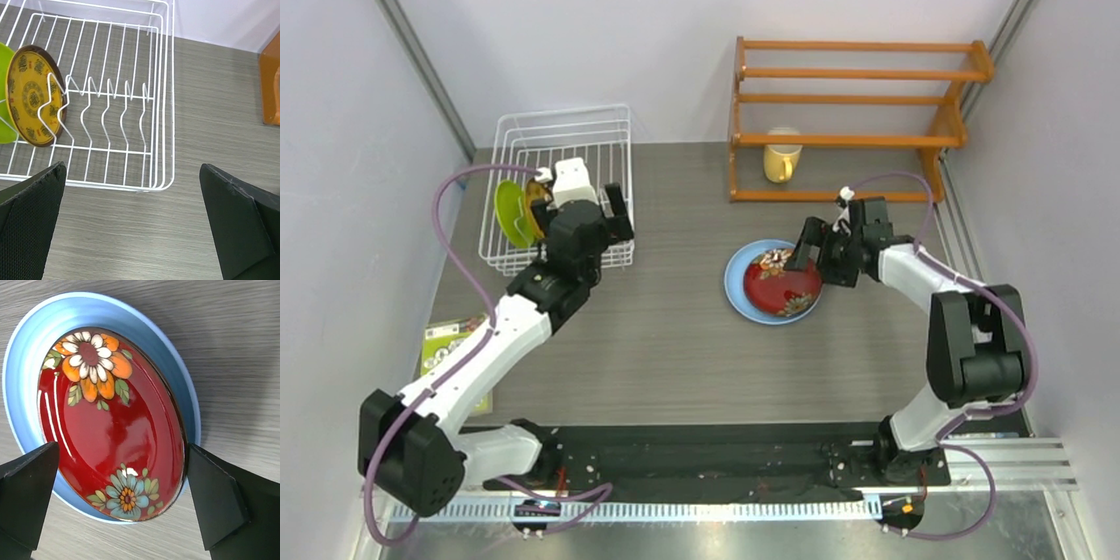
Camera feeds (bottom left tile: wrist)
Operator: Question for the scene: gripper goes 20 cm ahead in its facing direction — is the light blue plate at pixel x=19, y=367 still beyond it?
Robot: no
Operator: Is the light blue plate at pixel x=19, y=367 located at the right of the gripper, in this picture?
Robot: no
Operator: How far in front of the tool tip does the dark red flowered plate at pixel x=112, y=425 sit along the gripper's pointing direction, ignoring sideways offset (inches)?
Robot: 0.6 in
